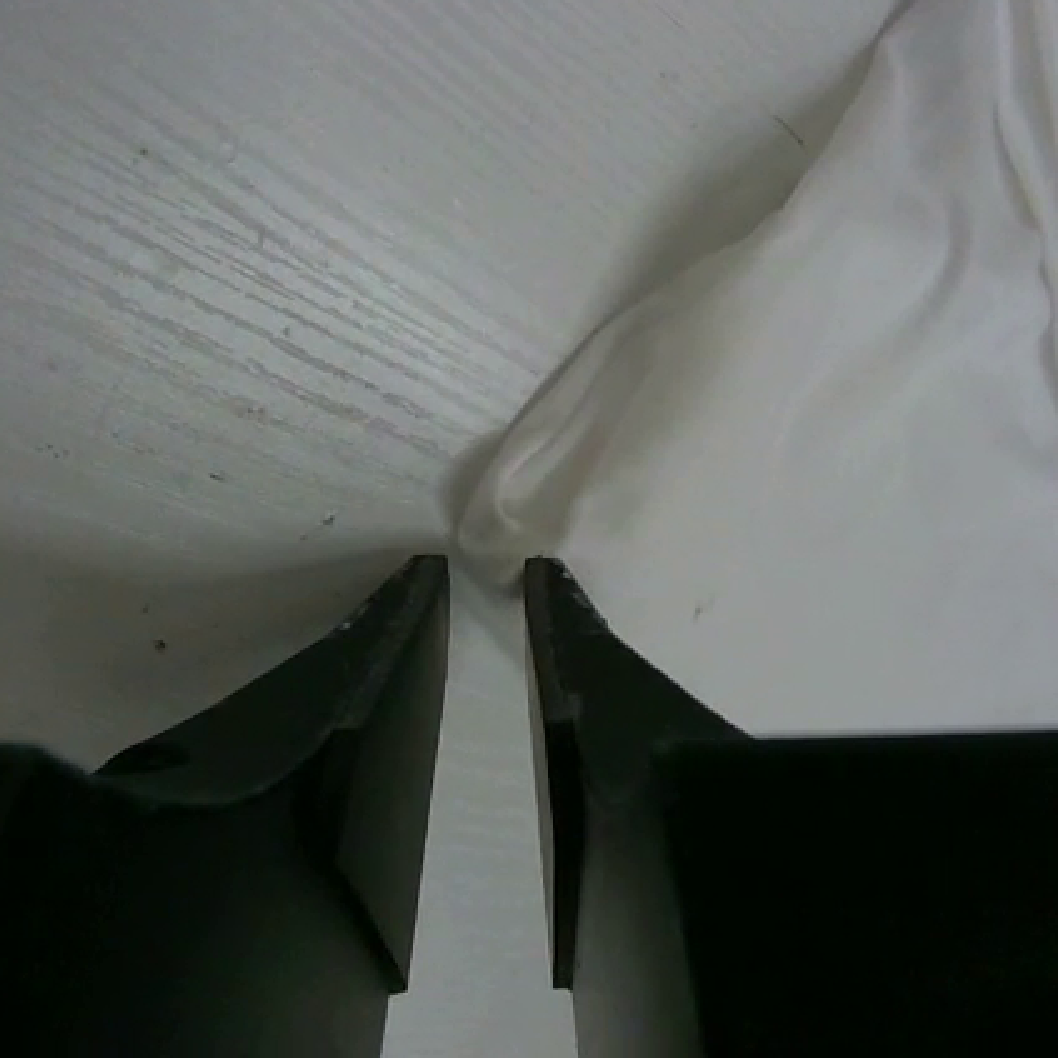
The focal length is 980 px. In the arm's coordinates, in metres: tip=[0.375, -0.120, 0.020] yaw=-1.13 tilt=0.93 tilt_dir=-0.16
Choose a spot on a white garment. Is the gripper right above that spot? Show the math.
White garment: at (904, 358)
Where the gripper would land: (449, 569)
Offset right in the image ≈ 0.119 m
Offset up in the image ≈ 0.030 m
Image right, in the arm's axes = (cos(yaw), sin(yaw)) = (cos(-1.13), sin(-1.13)) = (0.427, -0.904)
Image up, in the arm's axes = (-sin(yaw), cos(yaw)) = (0.904, 0.427)
Move = offset right × image right + offset up × image up = 0.119 × (0.427, -0.904) + 0.030 × (0.904, 0.427) = (0.078, -0.095) m
New position = tip + move = (0.375, -0.120) + (0.078, -0.095) = (0.453, -0.215) m
Length of the move = √(0.078² + (-0.095)²) = 0.123 m
Lined up (within 0.02 m)? 0.123 ≥ 0.02, so no
